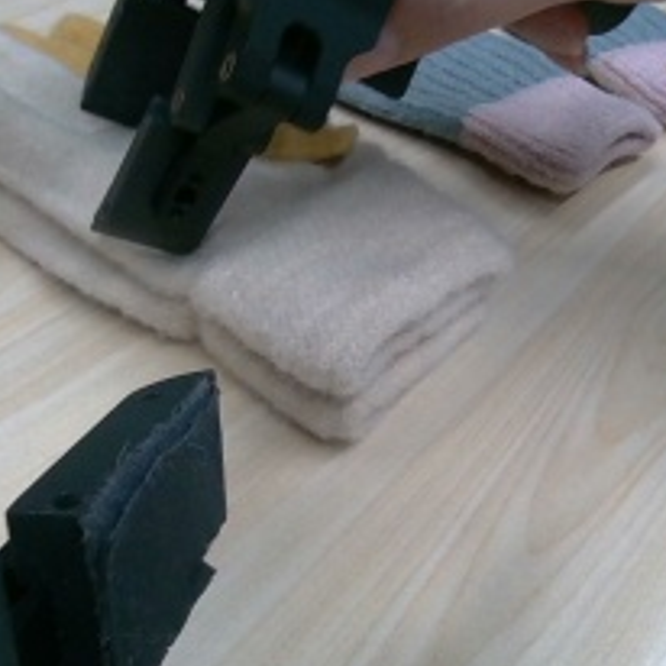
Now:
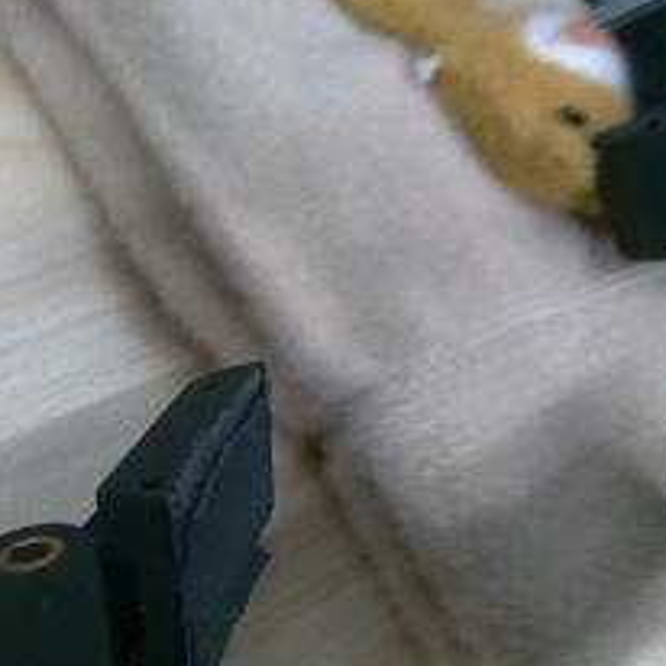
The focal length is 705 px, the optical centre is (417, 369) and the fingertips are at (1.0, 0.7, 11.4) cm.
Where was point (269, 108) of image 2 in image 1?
[106, 159]
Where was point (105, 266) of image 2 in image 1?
[51, 294]
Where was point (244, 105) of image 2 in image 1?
[87, 168]
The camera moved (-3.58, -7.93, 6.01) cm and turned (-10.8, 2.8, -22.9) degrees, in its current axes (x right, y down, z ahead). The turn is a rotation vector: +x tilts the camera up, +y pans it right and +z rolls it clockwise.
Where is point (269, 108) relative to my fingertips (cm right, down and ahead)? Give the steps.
Same point in image 1: (106, 159)
Lens distortion: small
Without the rotation = (106, 159) rotated by (10.8, -2.8, 22.9) degrees = (180, -128)
Disparity in y = -128 − 108 = -236 px
Pixels from centre = -128 − 369 = -497 px
Depth = (focal length × move down − pixels from centre × move ahead) / disparity = (705 × (-7.93) − (-497) × 6.01) / (-236) = (-5590.65 − (-2986.97)) / (-236) = -2603.68 / (-236) = 11.0 cm
Right of the camera = (x − centre x) × depth / focal length = (269 − 417) × 11.0 / 705 = -2.3 cm
Down from the camera = (y − centre y) × depth / focal length = (108 − 369) × 11.0 / 705 = -4.1 cm
From the fingertips = (right, down, depth) − fingertips = (-2.3, -4.1, 11.0) − (1.0, 0.7, 11.4) = (-3.3, -4.8, -0.4) cm
If I closed now, would that point be between the fingertips? no
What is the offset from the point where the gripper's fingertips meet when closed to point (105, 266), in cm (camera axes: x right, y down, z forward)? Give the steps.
Same point in image 1: (51, 294)
Lens distortion: small
Without the rotation = (51, 294) rotated by (10.8, -2.8, 22.9) degrees = (75, -4)
Disparity in y = -4 − 266 = -270 px
Pixels from centre = -4 − 369 = -373 px
Depth = (focal length × move down − pixels from centre × move ahead) / disparity = (705 × (-7.93) − (-373) × 6.01) / (-270) = (-5590.65 − (-2241.73)) / (-270) = -3348.92 / (-270) = 12.4 cm
Right of the camera = (x − centre x) × depth / focal length = (105 − 417) × 12.4 / 705 = -5.5 cm
Down from the camera = (y − centre y) × depth / focal length = (266 − 369) × 12.4 / 705 = -1.8 cm
From the fingertips = (right, down, depth) − fingertips = (-5.5, -1.8, 12.4) − (1.0, 0.7, 11.4) = (-6.5, -2.5, 1.0) cm
If I closed now, would that point be between the fingertips? no
